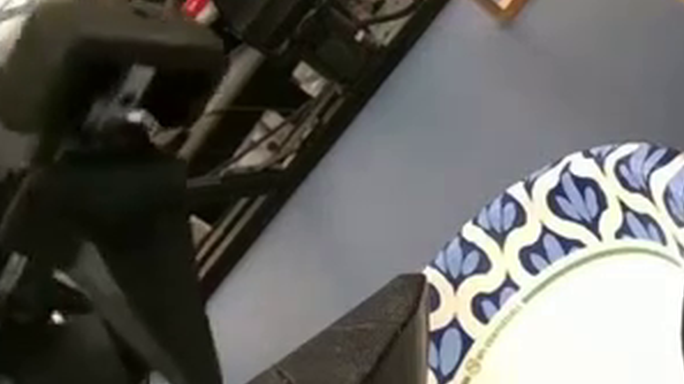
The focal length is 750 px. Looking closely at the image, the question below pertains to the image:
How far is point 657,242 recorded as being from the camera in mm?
239

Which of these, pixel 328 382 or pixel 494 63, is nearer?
pixel 328 382

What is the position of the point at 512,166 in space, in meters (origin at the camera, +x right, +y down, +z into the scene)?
(0.096, -0.014, 0.405)

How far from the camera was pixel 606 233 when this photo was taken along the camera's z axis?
260mm

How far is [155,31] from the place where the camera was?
0.778 feet

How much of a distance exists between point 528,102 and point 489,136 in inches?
1.29

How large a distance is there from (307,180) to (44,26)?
523mm

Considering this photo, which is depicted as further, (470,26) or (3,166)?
(470,26)

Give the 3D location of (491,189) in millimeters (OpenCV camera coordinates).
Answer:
(85, -1, 410)

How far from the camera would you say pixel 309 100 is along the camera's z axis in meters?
0.820

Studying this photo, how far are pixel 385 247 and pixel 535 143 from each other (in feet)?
0.430

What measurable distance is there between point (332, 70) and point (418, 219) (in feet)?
1.009

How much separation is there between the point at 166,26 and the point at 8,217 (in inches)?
2.82

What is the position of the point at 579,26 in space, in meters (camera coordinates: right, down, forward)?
(0.147, -0.103, 0.441)

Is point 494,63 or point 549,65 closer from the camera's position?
point 549,65

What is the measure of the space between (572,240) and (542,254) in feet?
0.046

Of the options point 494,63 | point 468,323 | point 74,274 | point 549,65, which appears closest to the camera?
point 74,274

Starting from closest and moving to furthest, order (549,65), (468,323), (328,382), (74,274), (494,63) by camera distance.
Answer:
(328,382)
(74,274)
(468,323)
(549,65)
(494,63)

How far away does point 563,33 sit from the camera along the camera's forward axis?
1.489ft

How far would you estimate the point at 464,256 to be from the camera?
0.969 ft

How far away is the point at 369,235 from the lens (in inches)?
20.51

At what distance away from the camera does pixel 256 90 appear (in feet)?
3.751

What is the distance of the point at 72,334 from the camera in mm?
267
